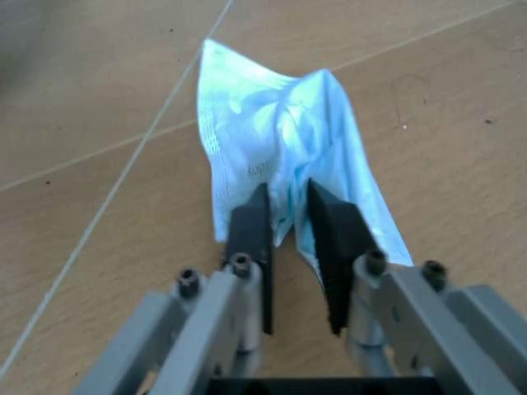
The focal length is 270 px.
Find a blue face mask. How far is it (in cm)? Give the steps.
Pixel: (275, 129)
Edges: (210, 167), (362, 144)
Size in the image = sqrt((362 - 210)^2 + (167 - 144)^2) = 154 px
Actual size: about 7.9 cm
Distance = focal length * actual size / size in the image = 270 * 7.9 / 154 = 13.9 cm
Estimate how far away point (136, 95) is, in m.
0.18
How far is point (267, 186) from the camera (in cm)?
12.4
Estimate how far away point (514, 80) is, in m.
0.17
